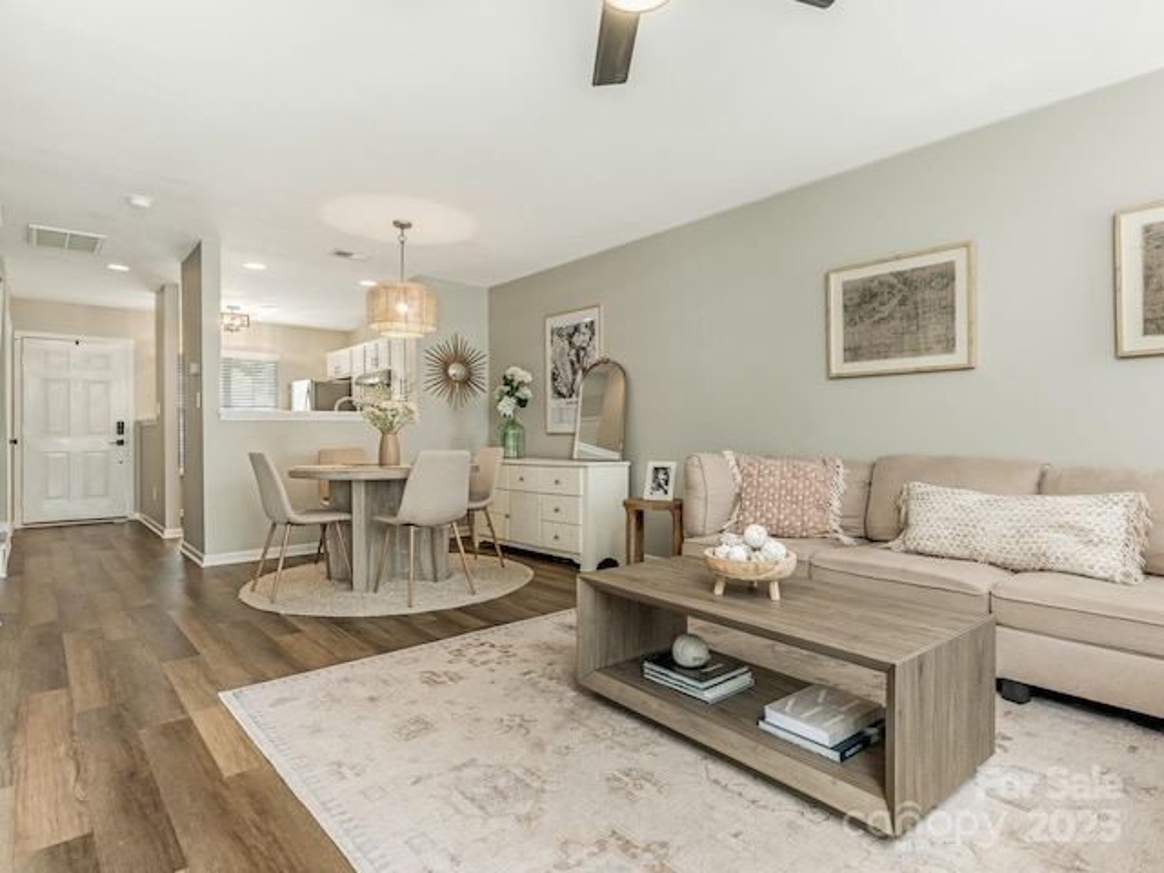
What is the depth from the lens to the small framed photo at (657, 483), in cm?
439.8
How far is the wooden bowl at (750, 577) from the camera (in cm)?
199.7
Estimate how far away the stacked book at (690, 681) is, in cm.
209.8
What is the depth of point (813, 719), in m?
1.758
